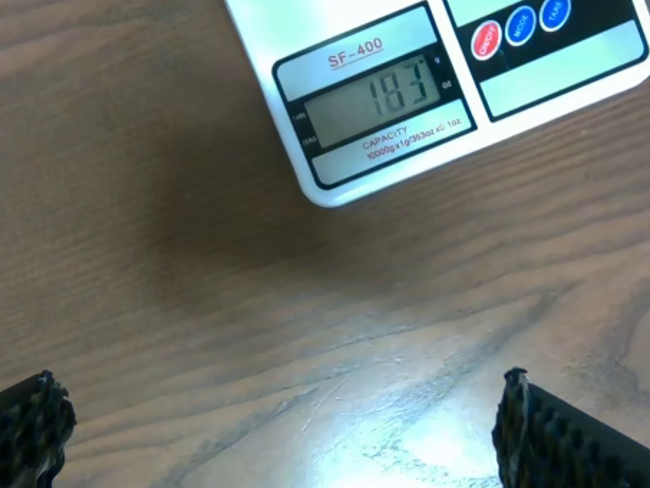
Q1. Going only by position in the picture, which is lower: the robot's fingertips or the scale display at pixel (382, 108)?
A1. the robot's fingertips

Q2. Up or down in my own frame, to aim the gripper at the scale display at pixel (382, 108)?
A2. up

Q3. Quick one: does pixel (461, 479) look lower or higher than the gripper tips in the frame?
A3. lower

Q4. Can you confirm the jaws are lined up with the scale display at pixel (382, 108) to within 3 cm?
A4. no

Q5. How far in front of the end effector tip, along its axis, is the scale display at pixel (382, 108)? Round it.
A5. 12 cm

